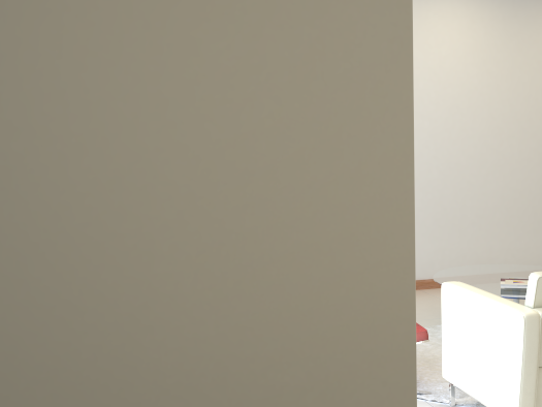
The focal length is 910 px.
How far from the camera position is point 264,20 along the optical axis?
2.61 meters

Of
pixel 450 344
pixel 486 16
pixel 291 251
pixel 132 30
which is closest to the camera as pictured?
pixel 132 30

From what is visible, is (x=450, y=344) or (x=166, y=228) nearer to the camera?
(x=166, y=228)

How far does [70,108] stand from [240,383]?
905mm

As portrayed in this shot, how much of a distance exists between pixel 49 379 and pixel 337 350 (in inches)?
31.7

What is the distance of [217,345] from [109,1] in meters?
1.00

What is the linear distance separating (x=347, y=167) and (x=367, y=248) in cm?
25

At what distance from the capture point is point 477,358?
5166mm

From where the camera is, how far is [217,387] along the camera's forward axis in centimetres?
267

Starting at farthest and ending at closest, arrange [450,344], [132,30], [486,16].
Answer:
[486,16]
[450,344]
[132,30]

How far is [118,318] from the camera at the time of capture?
2.58 meters

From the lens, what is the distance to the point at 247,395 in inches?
106

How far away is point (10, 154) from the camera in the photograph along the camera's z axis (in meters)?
2.47

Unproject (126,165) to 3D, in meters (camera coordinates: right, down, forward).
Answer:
(-0.39, -0.11, 2.55)

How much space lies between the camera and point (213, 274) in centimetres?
264

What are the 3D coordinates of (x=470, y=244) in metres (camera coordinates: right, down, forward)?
(2.03, 0.42, 9.29)

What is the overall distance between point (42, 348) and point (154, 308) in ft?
0.99

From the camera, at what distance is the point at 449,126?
9.12 m

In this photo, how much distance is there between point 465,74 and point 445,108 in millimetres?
414

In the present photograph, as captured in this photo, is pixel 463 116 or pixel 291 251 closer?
pixel 291 251

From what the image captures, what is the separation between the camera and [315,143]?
8.79 feet

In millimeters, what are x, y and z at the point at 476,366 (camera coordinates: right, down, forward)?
(1152, 906, 5184)
